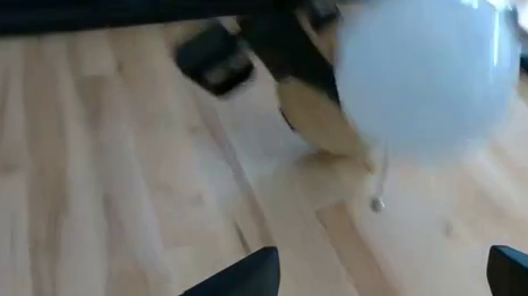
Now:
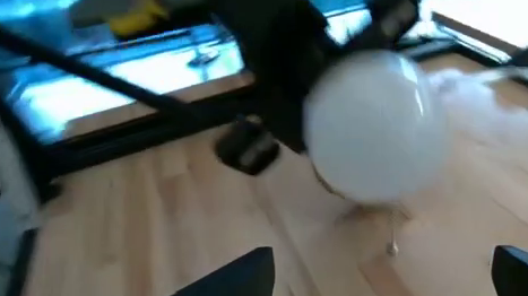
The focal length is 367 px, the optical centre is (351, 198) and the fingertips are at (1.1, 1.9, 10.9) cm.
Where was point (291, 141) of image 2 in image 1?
[273, 63]
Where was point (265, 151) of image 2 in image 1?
[236, 69]
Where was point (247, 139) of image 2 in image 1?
[218, 51]
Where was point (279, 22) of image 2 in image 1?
out of view
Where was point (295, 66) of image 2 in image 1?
out of view
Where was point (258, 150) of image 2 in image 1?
[229, 67]
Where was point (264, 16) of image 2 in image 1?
out of view
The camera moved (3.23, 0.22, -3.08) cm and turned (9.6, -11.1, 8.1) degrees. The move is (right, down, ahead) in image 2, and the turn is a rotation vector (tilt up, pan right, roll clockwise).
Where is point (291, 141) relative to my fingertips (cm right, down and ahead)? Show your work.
Same point in image 1: (273, 63)
Lens distortion: small
Without the rotation = (273, 63) rotated by (-9.6, 11.1, -8.1) degrees = (334, 138)
Parallax in x = 334 - 291 = 43 px
Pixels from centre = 334 - 351 = -17 px
Depth = (focal length × move right - pixels from centre × move ahead) / parallax = (367 × 3.23 - (-17) × (-3.08)) / 43 = (1185.41 - 52.36) / 43 = 1133.05 / 43 = 26.3 cm
Right of the camera = (x - centre x) × depth / focal length = (291 - 351) × 26.3 / 367 = -4.3 cm
Down from the camera = (y - centre y) × depth / focal length = (141 - 198) × 26.3 / 367 = -4.1 cm
From the fingertips = (right, down, depth) - fingertips = (-4.3, -4.1, 26.3) - (1.1, 1.9, 10.9) = (-5.4, -6.0, 15.4) cm
Between the fingers? no
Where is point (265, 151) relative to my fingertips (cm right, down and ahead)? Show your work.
Same point in image 1: (236, 69)
Lens distortion: small
Without the rotation = (236, 69) rotated by (-9.6, 11.1, -8.1) degrees = (302, 150)
Parallax in x = 302 - 265 = 37 px
Pixels from centre = 302 - 351 = -49 px
Depth = (focal length × move right - pixels from centre × move ahead) / parallax = (367 × 3.23 - (-49) × (-3.08)) / 37 = (1185.41 - 150.92) / 37 = 1034.49 / 37 = 28.0 cm
Right of the camera = (x - centre x) × depth / focal length = (265 - 351) × 28.0 / 367 = -6.6 cm
Down from the camera = (y - centre y) × depth / focal length = (151 - 198) × 28.0 / 367 = -3.6 cm
From the fingertips = (right, down, depth) - fingertips = (-6.6, -3.6, 28.0) - (1.1, 1.9, 10.9) = (-7.7, -5.5, 17.1) cm
Between the fingers? no
